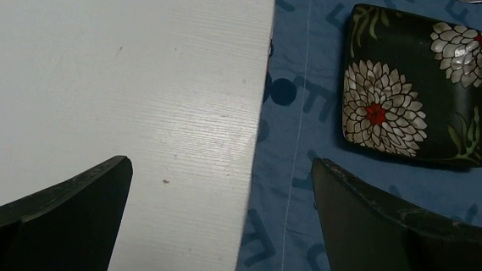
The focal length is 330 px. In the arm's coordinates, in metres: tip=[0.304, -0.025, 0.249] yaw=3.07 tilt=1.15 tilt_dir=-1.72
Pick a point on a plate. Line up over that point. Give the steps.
Plate: at (416, 105)
Spot straight below the gripper: (193, 195)
Gap right in the picture ≈ 0.282 m
Gap up in the picture ≈ 0.114 m
Picture right, in the arm's axes = (cos(yaw), sin(yaw)) = (cos(3.07), sin(3.07)) = (-0.997, 0.072)
Picture up, in the arm's axes = (-sin(yaw), cos(yaw)) = (-0.072, -0.997)
Move = gap right * picture right + gap up * picture up = 0.282 * (-0.997, 0.072) + 0.114 * (-0.072, -0.997) = (-0.289, -0.093) m
New position = tip + move = (0.304, -0.025) + (-0.289, -0.093) = (0.015, -0.118) m
Length of the move = sqrt((-0.289)^2 + (-0.093)^2) = 0.304 m
Lined up before moving (within 0.02 m)? 0.304 >= 0.02, so no
